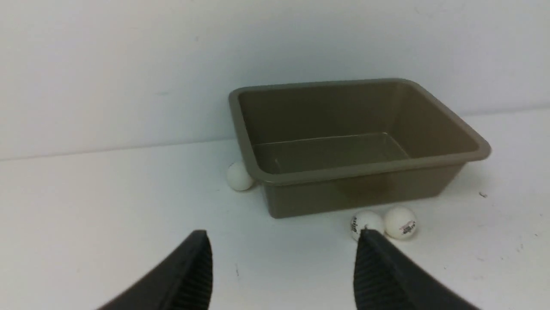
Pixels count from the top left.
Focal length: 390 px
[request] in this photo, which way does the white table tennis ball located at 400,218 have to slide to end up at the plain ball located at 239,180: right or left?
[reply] Left.
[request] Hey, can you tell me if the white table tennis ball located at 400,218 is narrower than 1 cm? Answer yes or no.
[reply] No.
